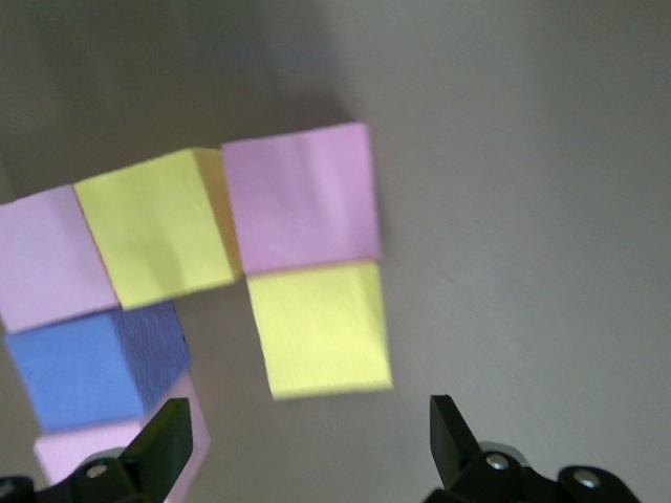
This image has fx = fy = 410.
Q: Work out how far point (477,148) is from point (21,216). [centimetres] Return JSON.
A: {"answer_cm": 22.8}
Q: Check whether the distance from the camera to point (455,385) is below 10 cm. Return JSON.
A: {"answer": false}
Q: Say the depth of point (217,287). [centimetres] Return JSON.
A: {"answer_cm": 24.9}
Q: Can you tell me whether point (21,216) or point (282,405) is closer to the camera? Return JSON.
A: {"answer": "point (21,216)"}
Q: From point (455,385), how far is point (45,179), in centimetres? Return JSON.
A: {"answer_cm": 28.1}
